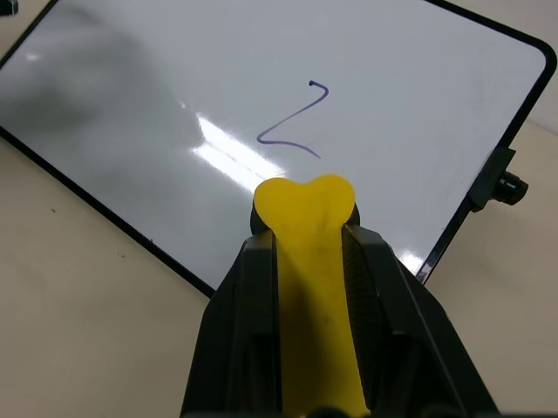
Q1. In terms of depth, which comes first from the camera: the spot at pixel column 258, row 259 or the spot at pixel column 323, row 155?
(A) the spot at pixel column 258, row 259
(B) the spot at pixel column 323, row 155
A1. A

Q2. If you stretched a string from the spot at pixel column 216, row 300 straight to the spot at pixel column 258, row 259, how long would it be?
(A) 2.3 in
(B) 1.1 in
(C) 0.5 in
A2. C

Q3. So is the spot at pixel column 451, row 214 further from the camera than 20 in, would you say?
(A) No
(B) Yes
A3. A

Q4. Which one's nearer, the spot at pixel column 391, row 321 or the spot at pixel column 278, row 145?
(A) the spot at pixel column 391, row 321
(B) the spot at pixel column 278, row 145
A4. A

